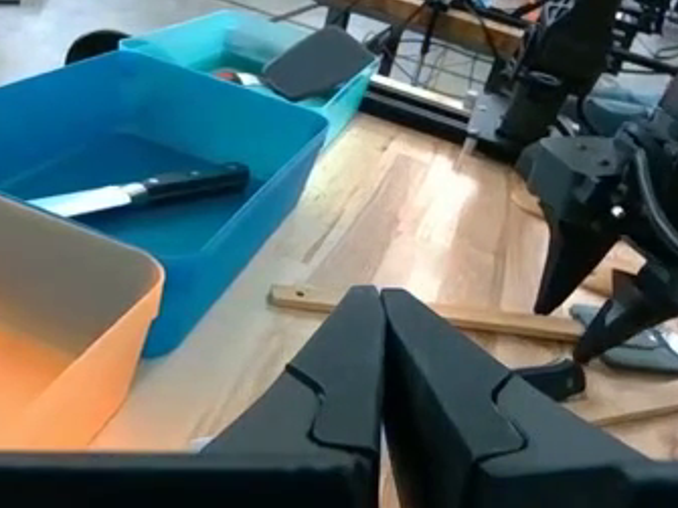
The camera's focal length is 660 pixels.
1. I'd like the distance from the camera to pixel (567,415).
Roughly 67 mm
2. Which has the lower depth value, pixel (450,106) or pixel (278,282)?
Pixel (278,282)
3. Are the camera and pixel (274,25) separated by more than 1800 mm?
No
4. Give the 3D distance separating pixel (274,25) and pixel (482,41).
Roughly 942 mm
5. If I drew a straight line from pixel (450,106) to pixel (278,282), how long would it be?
Roughly 462 mm
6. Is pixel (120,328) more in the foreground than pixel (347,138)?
Yes
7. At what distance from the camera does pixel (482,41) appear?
Roughly 1556 mm
